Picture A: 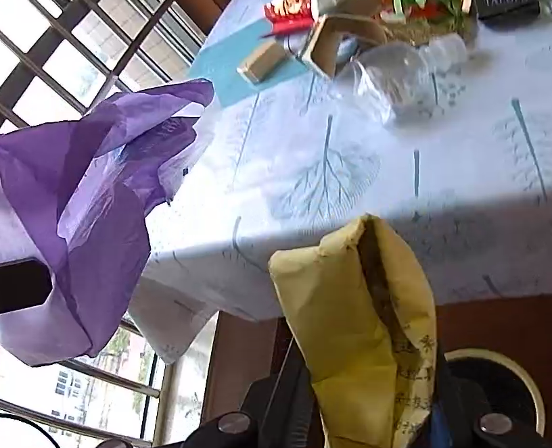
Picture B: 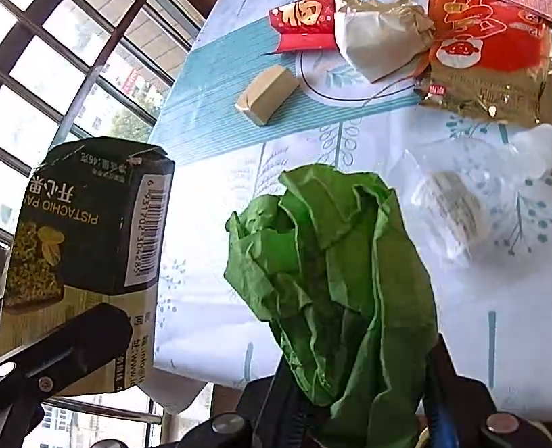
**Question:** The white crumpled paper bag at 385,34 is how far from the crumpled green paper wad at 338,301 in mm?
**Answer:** The estimated distance from the white crumpled paper bag at 385,34 to the crumpled green paper wad at 338,301 is 262 millimeters.

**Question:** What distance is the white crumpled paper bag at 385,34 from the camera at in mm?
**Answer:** The z-distance from the camera to the white crumpled paper bag at 385,34 is 288 millimeters.

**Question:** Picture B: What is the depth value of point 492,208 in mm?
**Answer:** Point 492,208 has a depth from the camera of 230 millimeters.

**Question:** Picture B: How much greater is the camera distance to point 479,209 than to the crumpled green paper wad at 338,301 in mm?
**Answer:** Seen from the camera, point 479,209 lies further off than the crumpled green paper wad at 338,301 by about 123 millimeters.

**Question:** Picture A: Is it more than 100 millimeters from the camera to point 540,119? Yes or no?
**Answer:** Yes

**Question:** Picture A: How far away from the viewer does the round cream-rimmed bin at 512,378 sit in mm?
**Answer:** The camera is separated from the round cream-rimmed bin at 512,378 by 577 millimeters.

